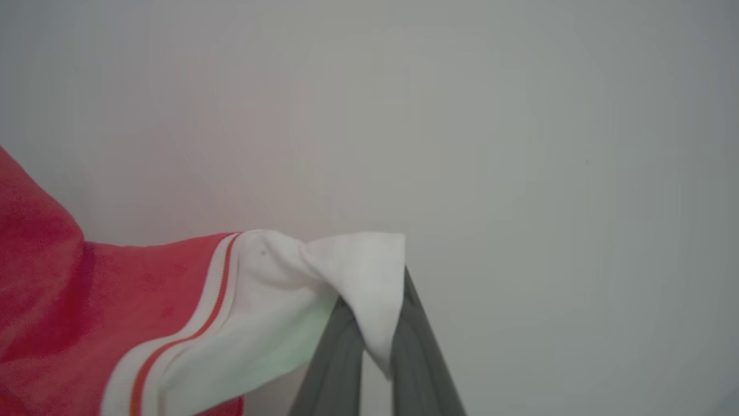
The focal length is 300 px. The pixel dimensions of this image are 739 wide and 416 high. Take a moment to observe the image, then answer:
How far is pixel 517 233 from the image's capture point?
0.794 ft

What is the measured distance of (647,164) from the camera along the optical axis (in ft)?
0.723

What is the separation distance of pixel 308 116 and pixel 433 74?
0.357 feet

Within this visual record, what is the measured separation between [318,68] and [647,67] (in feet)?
0.825

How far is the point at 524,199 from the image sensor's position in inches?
9.39

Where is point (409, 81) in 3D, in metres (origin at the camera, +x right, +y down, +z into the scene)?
(0.032, -0.102, 0.239)

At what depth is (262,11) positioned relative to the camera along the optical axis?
0.248 m

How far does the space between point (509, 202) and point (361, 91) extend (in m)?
0.151

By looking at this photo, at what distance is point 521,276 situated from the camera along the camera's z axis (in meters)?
0.243

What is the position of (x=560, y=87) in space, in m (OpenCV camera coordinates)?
(0.146, -0.092, 0.223)

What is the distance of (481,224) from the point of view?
245 mm

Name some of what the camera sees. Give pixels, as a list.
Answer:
- garment (275, 302)

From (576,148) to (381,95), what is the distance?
15.8 centimetres

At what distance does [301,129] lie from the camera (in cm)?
25.5

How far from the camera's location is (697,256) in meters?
0.222
